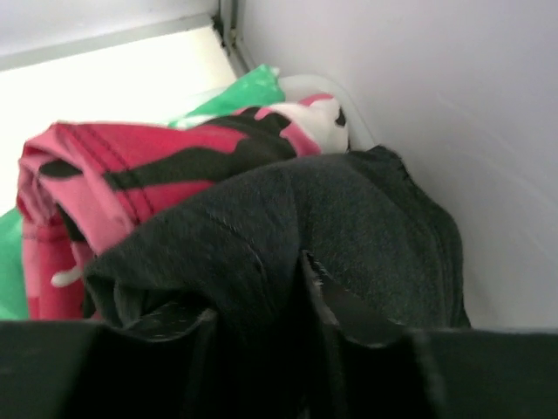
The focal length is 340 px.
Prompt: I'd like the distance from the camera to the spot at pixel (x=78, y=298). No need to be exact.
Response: approximately 16 cm

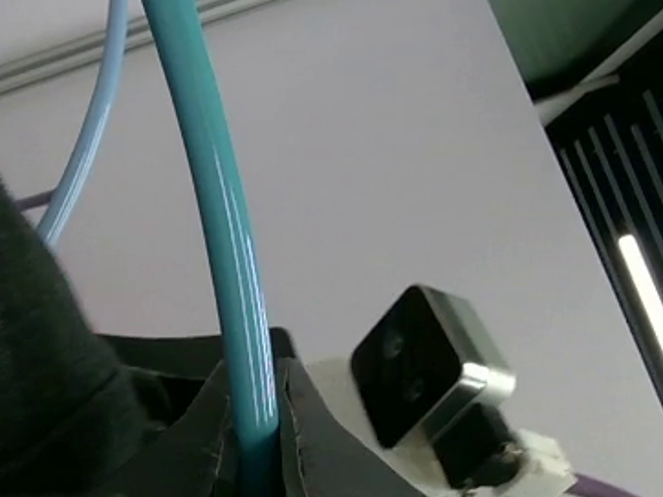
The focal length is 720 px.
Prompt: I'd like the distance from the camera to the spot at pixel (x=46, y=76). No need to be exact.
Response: approximately 94 cm

